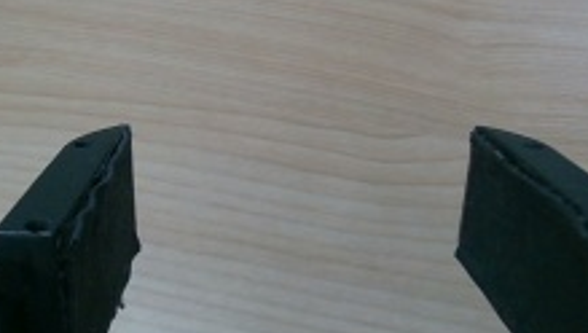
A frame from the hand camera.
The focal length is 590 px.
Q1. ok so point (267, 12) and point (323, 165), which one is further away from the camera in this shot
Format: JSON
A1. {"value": "point (267, 12)"}

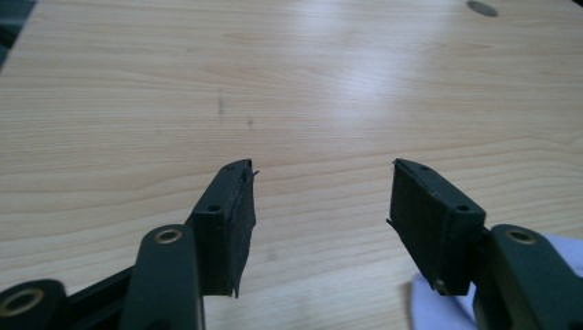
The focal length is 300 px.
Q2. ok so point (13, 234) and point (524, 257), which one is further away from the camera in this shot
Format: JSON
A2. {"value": "point (13, 234)"}

